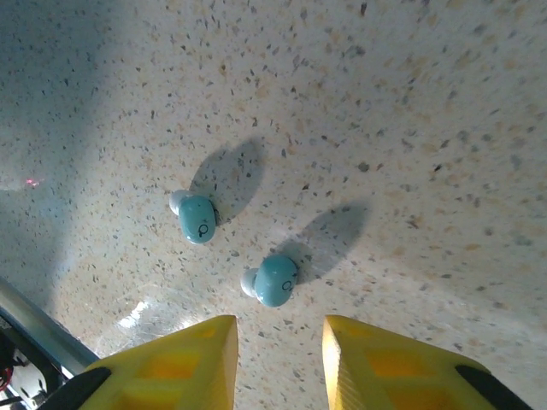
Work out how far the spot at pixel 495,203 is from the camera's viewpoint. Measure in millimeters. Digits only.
95
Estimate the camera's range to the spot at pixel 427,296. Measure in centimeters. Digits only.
11.1
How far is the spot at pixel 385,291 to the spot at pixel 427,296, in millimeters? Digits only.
14
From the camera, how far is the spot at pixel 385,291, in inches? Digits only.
4.7
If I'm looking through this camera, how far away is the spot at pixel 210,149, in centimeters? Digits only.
14.5
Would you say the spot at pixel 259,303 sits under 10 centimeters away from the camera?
no
